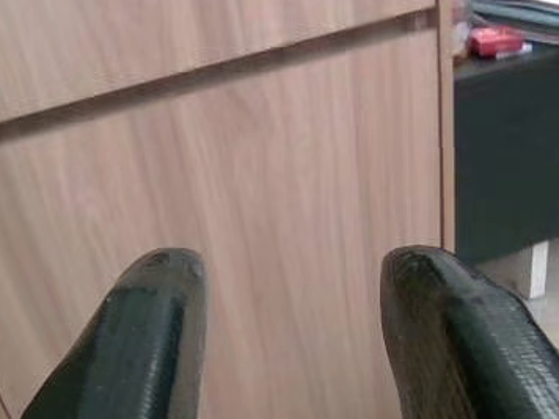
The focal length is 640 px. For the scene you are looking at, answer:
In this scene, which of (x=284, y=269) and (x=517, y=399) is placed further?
(x=284, y=269)

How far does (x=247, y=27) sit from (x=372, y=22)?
0.442ft

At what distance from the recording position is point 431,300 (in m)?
0.079

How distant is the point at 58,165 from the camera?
1.888 ft

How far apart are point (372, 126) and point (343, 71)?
2.97 inches

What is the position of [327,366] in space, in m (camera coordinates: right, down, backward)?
(0.060, 0.202, -0.823)

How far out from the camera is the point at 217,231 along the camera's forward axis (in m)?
0.675

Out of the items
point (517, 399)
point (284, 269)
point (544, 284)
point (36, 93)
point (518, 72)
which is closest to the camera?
point (517, 399)

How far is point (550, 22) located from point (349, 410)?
65.5cm

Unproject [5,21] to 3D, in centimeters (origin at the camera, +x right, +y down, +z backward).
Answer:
(-22.1, -15.2, -50.7)

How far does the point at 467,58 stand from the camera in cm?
98.7

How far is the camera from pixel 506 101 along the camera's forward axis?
94.6 centimetres

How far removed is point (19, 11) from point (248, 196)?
28.2 cm

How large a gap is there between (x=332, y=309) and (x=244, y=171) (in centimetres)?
23.0

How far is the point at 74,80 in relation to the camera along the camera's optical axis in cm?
54.9

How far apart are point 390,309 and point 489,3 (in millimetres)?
1116

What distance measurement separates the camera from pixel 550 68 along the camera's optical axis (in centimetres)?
95.1

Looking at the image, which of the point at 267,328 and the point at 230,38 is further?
the point at 267,328

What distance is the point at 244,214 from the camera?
0.679 meters

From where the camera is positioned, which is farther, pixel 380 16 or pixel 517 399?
pixel 380 16

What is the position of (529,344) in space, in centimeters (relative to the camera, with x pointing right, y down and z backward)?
(2.6, 1.4, -6.8)

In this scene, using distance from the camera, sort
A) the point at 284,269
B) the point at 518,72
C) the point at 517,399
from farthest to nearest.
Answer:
1. the point at 518,72
2. the point at 284,269
3. the point at 517,399

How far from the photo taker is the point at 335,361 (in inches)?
32.49
